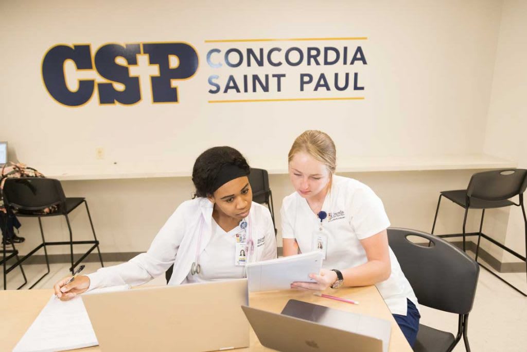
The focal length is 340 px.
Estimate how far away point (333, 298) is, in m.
1.23
